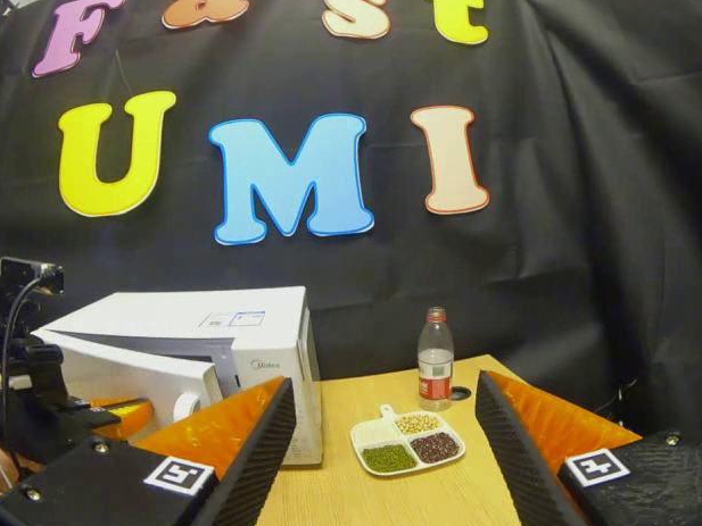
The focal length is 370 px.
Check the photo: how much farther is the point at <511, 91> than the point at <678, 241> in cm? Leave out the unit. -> 19.1
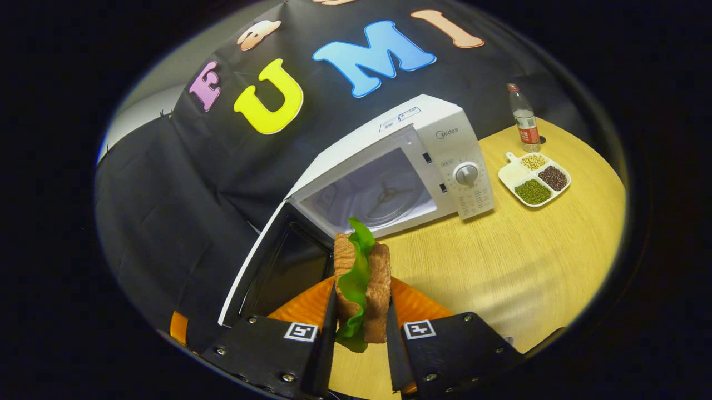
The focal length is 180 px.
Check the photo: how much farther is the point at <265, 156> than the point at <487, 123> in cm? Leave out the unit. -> 21.7
